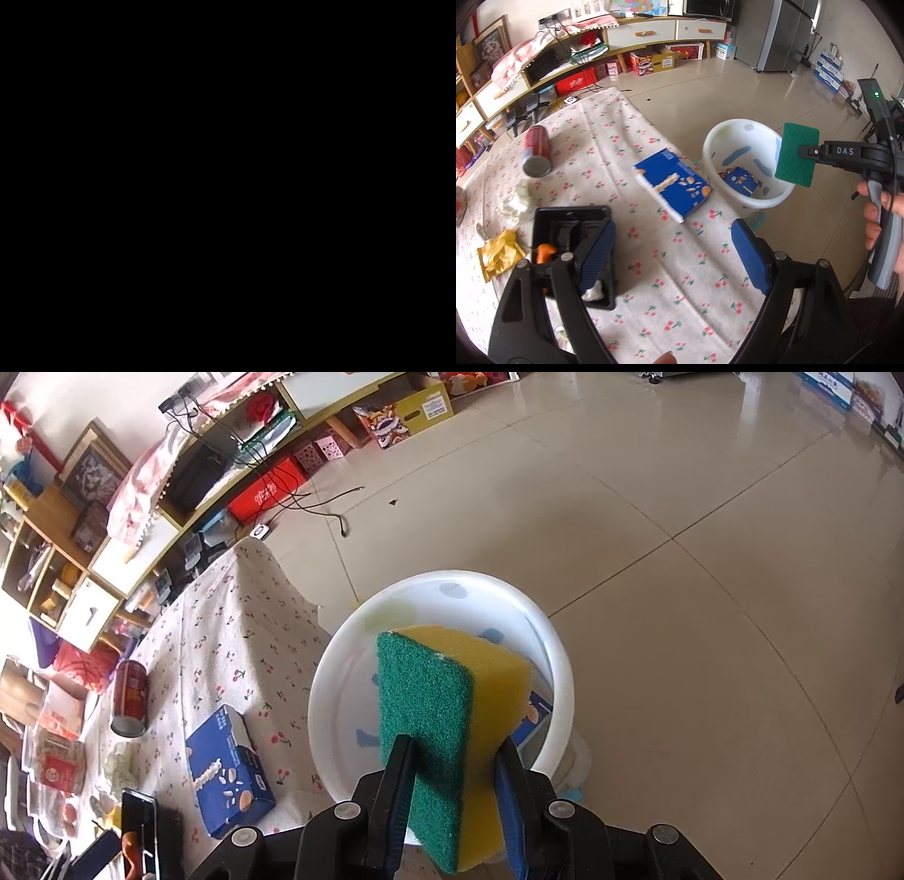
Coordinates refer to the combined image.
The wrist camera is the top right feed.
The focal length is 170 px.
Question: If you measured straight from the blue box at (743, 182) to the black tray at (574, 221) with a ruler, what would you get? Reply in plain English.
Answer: Close to 356 millimeters.

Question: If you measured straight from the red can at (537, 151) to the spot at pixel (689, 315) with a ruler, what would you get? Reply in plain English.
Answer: Close to 301 millimeters.

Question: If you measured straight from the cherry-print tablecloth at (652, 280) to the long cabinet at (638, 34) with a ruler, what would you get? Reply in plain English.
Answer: Close to 1198 millimeters.

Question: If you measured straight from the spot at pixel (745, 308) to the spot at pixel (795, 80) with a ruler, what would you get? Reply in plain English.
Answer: Close to 2051 millimeters.

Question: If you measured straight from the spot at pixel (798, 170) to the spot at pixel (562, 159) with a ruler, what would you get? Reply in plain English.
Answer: Close to 364 millimeters.

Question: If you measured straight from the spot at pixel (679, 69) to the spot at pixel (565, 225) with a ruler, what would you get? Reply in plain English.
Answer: Close to 1221 millimeters.

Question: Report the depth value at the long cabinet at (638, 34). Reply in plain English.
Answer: The camera is 790 millimeters from the long cabinet at (638, 34).

